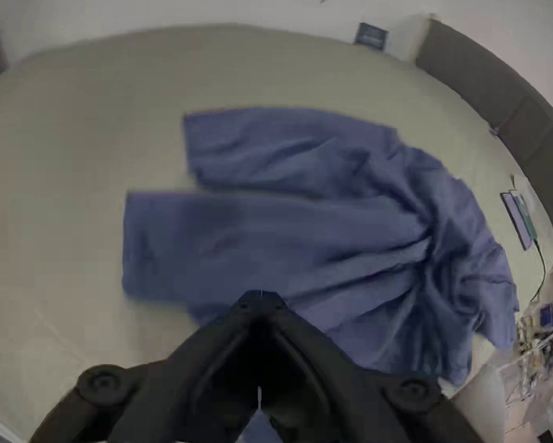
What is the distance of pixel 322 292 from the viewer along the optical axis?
19.0 cm

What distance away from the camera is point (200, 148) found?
24.1 cm

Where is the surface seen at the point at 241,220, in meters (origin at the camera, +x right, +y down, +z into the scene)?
(-0.032, -0.001, 0.200)

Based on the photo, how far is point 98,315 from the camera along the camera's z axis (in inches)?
5.47

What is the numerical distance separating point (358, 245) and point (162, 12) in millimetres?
1036

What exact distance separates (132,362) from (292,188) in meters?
0.221

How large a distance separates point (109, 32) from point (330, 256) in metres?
1.129

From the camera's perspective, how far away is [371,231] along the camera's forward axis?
224 mm

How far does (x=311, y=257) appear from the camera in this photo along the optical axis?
202 mm

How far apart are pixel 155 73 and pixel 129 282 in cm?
40.5

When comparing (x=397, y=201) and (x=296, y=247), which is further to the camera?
(x=397, y=201)

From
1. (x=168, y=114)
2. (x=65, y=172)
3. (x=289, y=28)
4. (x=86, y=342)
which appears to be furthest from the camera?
(x=289, y=28)

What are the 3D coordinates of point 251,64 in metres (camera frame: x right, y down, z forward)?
(-0.051, -0.343, 0.413)

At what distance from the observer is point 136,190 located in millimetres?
203

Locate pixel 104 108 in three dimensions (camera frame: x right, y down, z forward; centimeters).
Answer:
(-27.7, -17.6, 26.0)

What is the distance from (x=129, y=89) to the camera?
295mm

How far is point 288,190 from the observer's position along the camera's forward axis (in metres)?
0.236

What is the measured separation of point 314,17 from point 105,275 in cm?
112.2

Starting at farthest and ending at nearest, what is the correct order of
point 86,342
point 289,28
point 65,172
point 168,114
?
point 289,28 → point 168,114 → point 65,172 → point 86,342

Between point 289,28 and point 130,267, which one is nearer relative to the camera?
point 130,267

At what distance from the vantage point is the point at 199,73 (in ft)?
1.172

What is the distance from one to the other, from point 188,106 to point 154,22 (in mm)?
757

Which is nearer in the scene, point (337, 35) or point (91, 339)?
point (91, 339)
